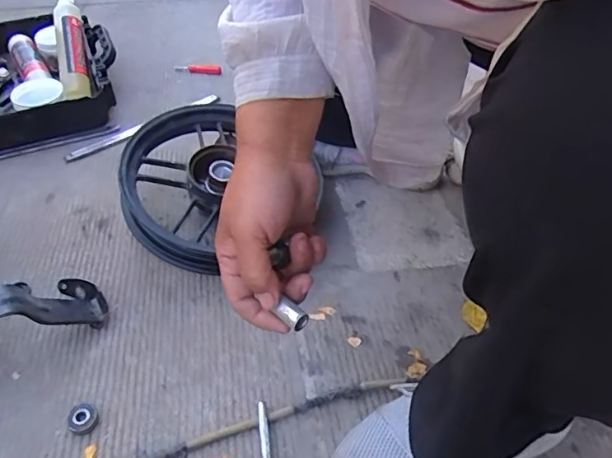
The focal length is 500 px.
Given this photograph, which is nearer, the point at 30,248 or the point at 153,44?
the point at 30,248

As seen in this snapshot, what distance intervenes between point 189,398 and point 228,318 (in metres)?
0.101

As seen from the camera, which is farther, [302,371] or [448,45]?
[302,371]

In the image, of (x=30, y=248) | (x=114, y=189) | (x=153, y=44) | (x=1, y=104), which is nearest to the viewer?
(x=30, y=248)

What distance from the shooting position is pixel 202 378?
53.4cm

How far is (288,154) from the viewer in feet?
1.189

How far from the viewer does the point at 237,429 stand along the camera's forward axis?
1.634 ft

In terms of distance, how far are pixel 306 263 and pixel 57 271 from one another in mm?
399

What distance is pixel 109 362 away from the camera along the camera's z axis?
541 mm

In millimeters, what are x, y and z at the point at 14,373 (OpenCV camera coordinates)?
(-315, 157, 526)

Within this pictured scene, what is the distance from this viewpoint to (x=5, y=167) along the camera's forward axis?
30.39 inches

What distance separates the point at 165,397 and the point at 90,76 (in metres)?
0.638

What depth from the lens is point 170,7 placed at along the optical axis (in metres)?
1.235

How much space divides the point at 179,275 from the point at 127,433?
0.646ft

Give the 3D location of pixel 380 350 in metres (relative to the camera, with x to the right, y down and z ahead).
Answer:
(0.080, 0.134, 0.572)

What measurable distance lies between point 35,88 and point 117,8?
44.8cm

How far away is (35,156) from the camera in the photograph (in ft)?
2.584

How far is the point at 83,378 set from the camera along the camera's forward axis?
1.718 feet

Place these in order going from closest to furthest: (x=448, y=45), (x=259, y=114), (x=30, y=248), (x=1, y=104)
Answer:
(x=259, y=114) < (x=448, y=45) < (x=30, y=248) < (x=1, y=104)

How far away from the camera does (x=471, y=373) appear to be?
0.433 m

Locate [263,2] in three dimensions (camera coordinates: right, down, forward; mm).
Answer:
(-31, -168, 364)

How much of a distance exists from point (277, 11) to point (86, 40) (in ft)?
2.371

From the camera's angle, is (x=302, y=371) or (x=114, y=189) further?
(x=114, y=189)
